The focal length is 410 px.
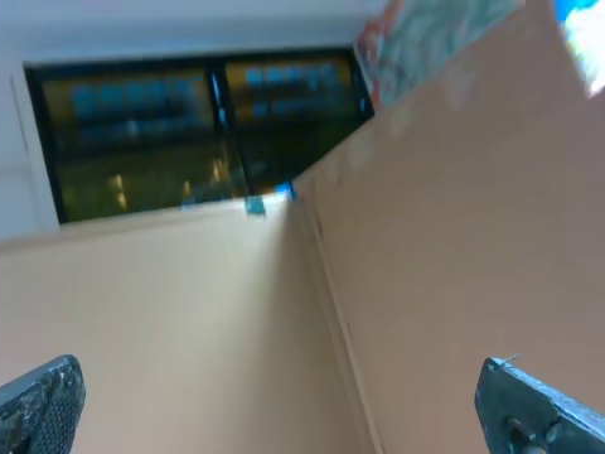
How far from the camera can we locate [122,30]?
2340mm

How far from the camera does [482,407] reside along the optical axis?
95 mm

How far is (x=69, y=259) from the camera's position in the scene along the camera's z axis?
76.0 cm

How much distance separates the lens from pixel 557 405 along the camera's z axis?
72 millimetres

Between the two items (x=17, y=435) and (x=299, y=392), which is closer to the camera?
(x=17, y=435)

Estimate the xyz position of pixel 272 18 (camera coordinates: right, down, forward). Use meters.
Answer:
(-0.196, -1.367, 2.657)

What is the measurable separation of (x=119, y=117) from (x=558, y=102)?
8.166ft

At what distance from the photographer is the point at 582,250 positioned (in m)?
0.519

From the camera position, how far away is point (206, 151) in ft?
8.737

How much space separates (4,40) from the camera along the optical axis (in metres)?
2.126

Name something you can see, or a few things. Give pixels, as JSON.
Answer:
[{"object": "dark window", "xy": [195, 126]}]

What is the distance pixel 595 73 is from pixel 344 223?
52.9 cm

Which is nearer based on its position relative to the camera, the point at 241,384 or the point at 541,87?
the point at 541,87

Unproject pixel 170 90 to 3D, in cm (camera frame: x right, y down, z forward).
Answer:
(-87.0, -90.2, 264.3)

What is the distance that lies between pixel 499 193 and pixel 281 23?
8.281ft

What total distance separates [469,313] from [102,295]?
26.21 inches

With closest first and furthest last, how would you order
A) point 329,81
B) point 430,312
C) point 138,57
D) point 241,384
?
1. point 430,312
2. point 241,384
3. point 138,57
4. point 329,81

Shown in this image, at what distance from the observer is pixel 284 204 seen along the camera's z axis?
39.99 inches
